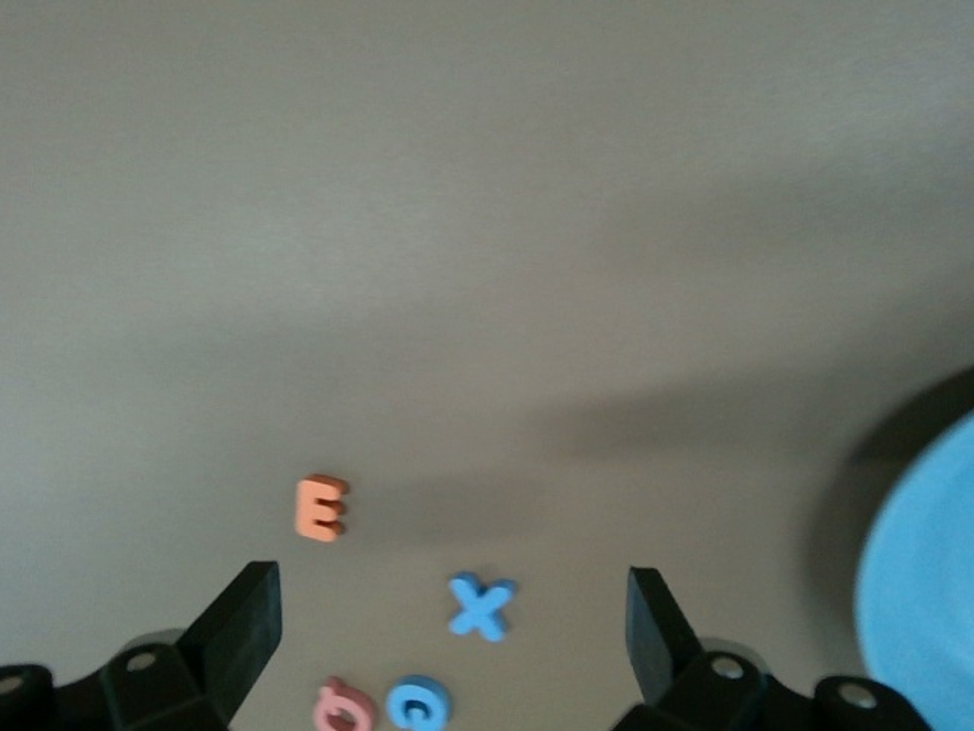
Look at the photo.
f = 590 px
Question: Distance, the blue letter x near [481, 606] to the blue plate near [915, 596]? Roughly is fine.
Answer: 19 centimetres

